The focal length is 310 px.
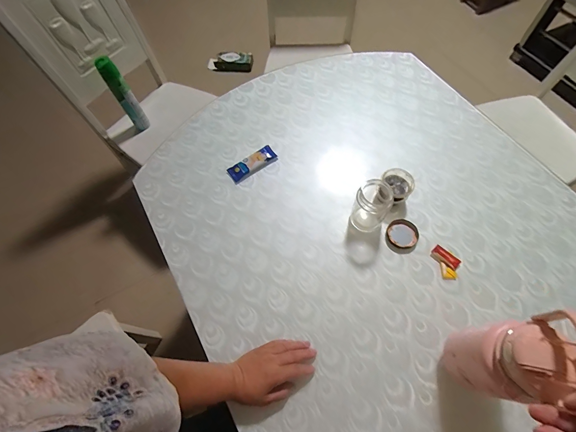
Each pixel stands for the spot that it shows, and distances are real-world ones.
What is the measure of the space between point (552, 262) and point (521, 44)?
1872mm

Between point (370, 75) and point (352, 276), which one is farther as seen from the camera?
point (370, 75)

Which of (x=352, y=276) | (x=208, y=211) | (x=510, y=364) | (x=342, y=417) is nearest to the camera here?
(x=510, y=364)

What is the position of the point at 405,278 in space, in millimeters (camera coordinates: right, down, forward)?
(232, 124, 618)

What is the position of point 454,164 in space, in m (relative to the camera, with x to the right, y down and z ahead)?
(0.405, -0.125, 0.761)

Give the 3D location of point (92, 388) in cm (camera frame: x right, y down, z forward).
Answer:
(-19.9, 17.5, 31.6)

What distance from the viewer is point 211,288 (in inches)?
25.32

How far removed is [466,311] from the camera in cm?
58.9

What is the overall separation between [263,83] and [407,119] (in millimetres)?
404

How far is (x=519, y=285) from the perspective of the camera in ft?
1.978

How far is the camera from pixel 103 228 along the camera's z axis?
5.200 feet

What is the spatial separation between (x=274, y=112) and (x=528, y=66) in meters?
2.015

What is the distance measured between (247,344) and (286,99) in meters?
0.632

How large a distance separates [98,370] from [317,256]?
404mm

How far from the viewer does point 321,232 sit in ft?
2.208

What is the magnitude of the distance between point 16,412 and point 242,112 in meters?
0.750

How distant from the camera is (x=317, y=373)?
551 millimetres

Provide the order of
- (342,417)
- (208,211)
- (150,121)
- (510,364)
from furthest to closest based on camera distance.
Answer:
(150,121) → (208,211) → (342,417) → (510,364)

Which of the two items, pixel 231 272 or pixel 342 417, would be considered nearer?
pixel 342 417

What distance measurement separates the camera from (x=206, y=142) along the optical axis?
788 mm

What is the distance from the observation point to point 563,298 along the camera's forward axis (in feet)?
1.931

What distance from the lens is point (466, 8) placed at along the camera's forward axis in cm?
223.6

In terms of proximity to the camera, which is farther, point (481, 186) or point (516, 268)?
point (481, 186)
